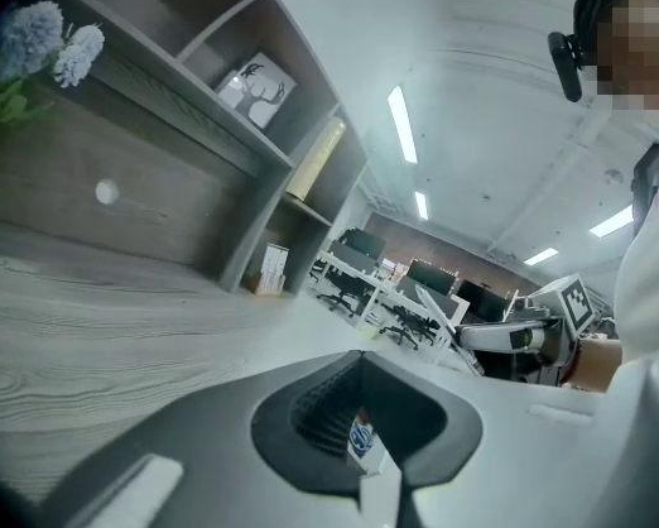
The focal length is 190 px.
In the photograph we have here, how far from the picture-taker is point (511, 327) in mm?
145

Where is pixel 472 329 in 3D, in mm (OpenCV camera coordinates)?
(157, 75, 170)

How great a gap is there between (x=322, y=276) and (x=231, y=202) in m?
3.227

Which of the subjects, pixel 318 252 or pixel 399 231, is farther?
pixel 399 231

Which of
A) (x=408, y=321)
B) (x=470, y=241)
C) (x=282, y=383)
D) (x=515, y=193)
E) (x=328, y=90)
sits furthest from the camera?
(x=470, y=241)

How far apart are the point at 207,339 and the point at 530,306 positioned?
0.476m

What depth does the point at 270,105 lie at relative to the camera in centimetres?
35.6

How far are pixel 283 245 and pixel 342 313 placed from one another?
8.452ft

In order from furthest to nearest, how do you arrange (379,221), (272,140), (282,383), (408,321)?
(379,221) > (408,321) > (272,140) > (282,383)

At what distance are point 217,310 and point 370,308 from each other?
93.73 inches

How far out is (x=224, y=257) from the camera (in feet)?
1.582

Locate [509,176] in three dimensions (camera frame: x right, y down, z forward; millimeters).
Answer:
(2337, -1182, 1708)

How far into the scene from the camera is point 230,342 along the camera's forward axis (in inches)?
11.47

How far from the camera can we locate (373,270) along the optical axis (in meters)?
2.648

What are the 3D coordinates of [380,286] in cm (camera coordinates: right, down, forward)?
(67.0, 29.5, 243.4)

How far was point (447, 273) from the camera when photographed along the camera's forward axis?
84.13 inches

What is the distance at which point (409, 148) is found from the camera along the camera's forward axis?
6.483 ft

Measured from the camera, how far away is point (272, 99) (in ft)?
1.155

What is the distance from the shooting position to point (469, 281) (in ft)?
12.750

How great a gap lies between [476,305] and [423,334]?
1.784 meters

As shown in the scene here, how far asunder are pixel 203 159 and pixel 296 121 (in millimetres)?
254

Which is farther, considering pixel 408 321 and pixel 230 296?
pixel 408 321
